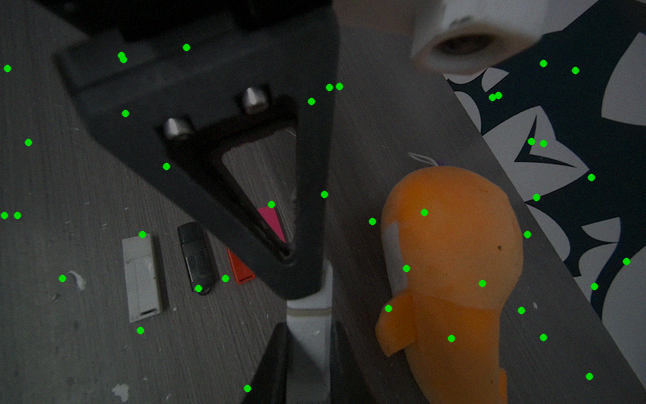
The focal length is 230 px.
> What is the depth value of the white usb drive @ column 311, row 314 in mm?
Approx. 88 mm
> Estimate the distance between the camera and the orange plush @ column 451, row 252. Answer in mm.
Approx. 161 mm
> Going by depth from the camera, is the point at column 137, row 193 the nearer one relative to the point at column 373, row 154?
Yes
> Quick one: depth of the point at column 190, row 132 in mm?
Approx. 61 mm
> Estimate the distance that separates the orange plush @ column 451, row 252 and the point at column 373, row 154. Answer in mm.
Approx. 157 mm
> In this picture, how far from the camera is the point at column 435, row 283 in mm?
Approx. 167 mm
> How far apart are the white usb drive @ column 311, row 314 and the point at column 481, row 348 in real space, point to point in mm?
Approx. 153 mm
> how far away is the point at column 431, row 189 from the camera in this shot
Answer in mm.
Approx. 175 mm
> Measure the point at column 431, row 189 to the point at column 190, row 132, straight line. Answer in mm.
Approx. 171 mm
